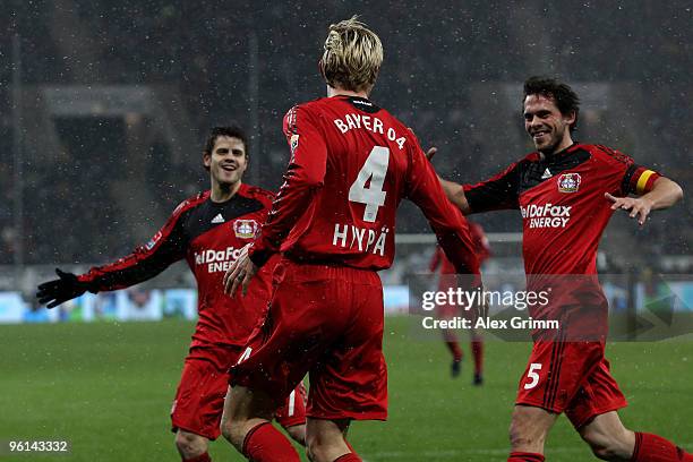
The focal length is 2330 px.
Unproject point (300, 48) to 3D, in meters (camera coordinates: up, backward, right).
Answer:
(4.47, -56.94, -1.12)

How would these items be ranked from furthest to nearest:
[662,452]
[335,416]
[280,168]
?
1. [280,168]
2. [662,452]
3. [335,416]

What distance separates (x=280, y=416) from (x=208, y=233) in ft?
3.28

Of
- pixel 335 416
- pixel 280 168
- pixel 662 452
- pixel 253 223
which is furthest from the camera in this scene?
pixel 280 168

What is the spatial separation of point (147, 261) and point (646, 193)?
286 cm

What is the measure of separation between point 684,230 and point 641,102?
14.7ft

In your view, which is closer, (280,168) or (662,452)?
(662,452)

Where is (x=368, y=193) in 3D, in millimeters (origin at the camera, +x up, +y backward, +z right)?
(126, -7723, 73)

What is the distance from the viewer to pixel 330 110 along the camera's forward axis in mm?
7707

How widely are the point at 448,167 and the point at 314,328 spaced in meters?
47.5

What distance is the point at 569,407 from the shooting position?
31.6 ft

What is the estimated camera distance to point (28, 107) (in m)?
55.6

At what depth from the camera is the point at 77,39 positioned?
57.6m

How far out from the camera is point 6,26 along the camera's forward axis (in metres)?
56.7

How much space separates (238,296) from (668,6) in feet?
182

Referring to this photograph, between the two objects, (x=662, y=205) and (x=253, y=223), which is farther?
(x=253, y=223)

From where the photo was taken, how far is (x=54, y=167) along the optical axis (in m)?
54.8

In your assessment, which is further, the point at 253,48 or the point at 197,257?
the point at 253,48

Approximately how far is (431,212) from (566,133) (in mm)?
2290

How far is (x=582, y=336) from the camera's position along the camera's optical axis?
9.56 m

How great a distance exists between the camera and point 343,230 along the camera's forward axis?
7.69 m

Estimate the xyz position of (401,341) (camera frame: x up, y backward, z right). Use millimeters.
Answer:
(-1897, -40000, 943)

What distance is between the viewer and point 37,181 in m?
53.7
